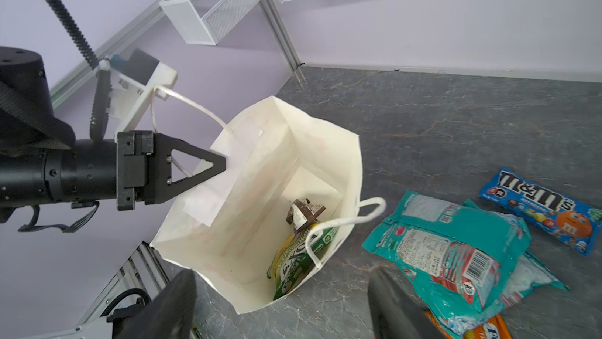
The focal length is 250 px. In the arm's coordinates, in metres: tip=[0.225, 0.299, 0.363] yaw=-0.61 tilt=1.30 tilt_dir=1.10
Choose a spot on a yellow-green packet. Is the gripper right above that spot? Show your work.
Yellow-green packet: at (291, 258)
Where the gripper would land: below the image
Offset right in the image ~ -0.103 m
Offset up in the image ~ 0.115 m
Image right, in the arm's axes = (cos(yaw), sin(yaw)) = (cos(-0.61), sin(-0.61)) = (0.820, -0.573)
Image up, in the arm's axes = (-sin(yaw), cos(yaw)) = (0.573, 0.820)
Move = offset right * image right + offset up * image up = -0.103 * (0.820, -0.573) + 0.115 * (0.573, 0.820) = (-0.019, 0.153) m
Goal = tip + move = (0.225, 0.299) + (-0.019, 0.153) = (0.206, 0.452) m
Length of the move = sqrt((-0.019)**2 + 0.153**2) = 0.154 m
Lined up (within 0.02 m)? 0.154 >= 0.02, so no
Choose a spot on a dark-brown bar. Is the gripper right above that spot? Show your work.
Dark-brown bar: at (306, 213)
Where the gripper would land: below the image
Offset right in the image ~ -0.078 m
Offset up in the image ~ 0.182 m
Image right, in the arm's axes = (cos(yaw), sin(yaw)) = (cos(-0.61), sin(-0.61)) = (0.820, -0.573)
Image up, in the arm's axes = (-sin(yaw), cos(yaw)) = (0.573, 0.820)
Move = offset right * image right + offset up * image up = -0.078 * (0.820, -0.573) + 0.182 * (0.573, 0.820) = (0.040, 0.194) m
Goal = tip + move = (0.225, 0.299) + (0.040, 0.194) = (0.265, 0.493) m
Length of the move = sqrt(0.040**2 + 0.194**2) = 0.198 m
Lined up (within 0.02 m)? 0.198 >= 0.02, so no
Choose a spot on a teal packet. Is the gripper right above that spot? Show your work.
Teal packet: at (447, 247)
Where the gripper would land: below the image
Offset right in the image ~ 0.096 m
Offset up in the image ~ 0.101 m
Image right, in the arm's axes = (cos(yaw), sin(yaw)) = (cos(-0.61), sin(-0.61)) = (0.820, -0.573)
Image up, in the arm's axes = (-sin(yaw), cos(yaw)) = (0.573, 0.820)
Move = offset right * image right + offset up * image up = 0.096 * (0.820, -0.573) + 0.101 * (0.573, 0.820) = (0.137, 0.028) m
Goal = tip + move = (0.225, 0.299) + (0.137, 0.028) = (0.362, 0.327) m
Length of the move = sqrt(0.137**2 + 0.028**2) = 0.140 m
Lined up (within 0.02 m)? 0.140 >= 0.02, so no
